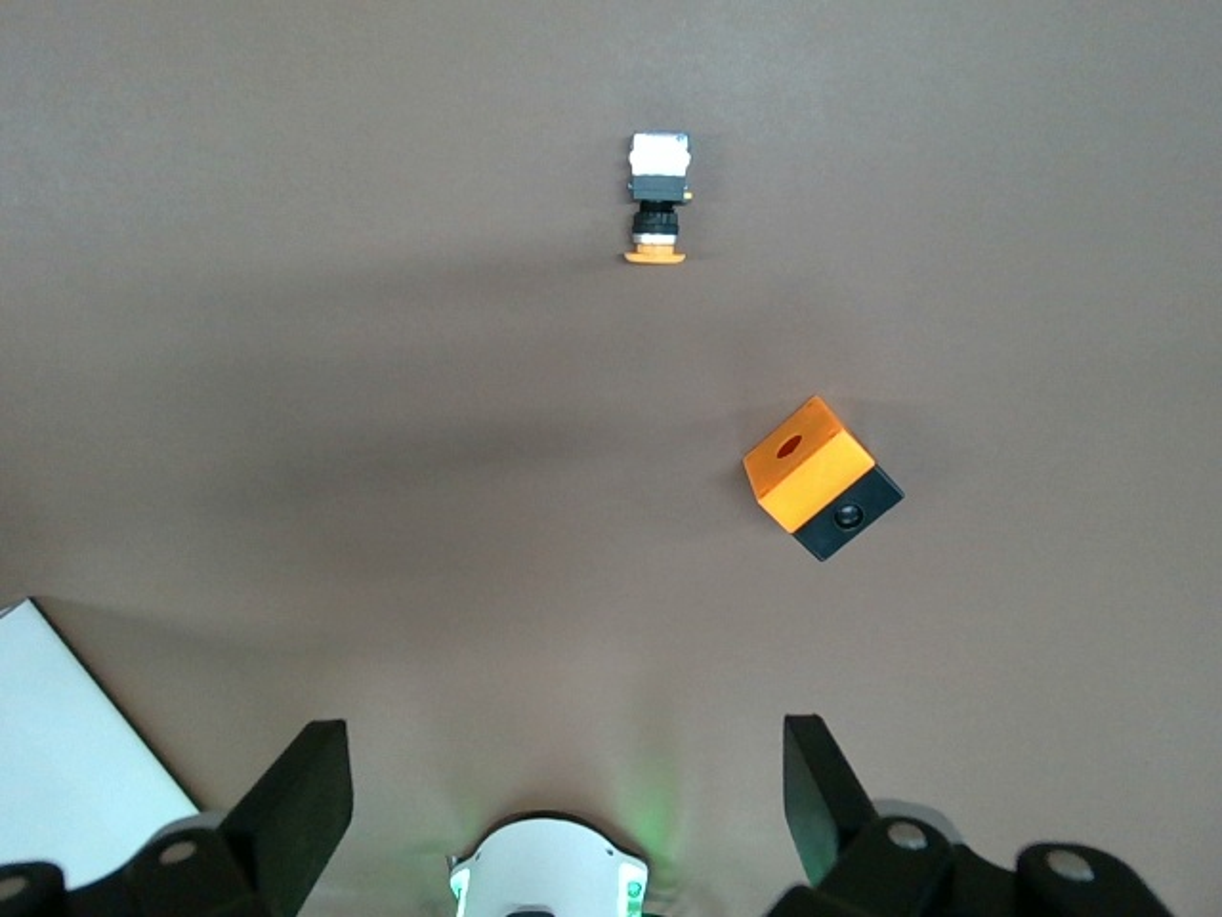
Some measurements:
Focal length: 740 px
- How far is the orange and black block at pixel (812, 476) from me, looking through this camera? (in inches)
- 18.5 in
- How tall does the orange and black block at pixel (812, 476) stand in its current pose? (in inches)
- 3.0 in
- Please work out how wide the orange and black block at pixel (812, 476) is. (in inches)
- 3.5 in
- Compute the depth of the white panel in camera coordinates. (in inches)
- 22.8 in
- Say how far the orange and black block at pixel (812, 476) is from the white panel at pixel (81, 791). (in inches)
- 24.2 in
